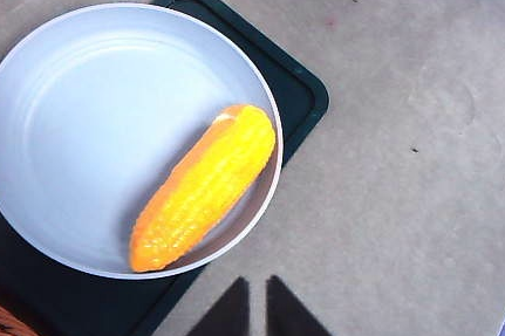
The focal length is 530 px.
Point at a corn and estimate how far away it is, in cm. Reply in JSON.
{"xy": [211, 177], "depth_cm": 34.5}
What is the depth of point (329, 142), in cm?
43.5
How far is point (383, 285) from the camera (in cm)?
40.1
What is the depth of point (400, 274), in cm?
40.8
